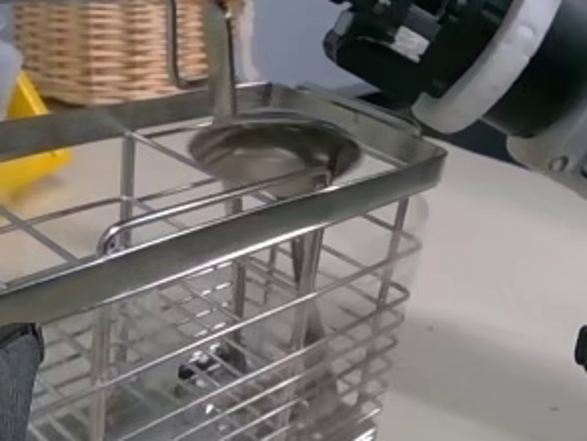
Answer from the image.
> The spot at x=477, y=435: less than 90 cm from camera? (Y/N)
Y
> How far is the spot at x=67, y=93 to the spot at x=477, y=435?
That's roughly 42.5 cm.
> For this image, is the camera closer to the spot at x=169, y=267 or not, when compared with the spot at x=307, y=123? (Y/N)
Y
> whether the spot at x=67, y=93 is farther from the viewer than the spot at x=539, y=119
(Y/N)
Y
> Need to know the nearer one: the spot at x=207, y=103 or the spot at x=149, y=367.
The spot at x=149, y=367 is closer to the camera.
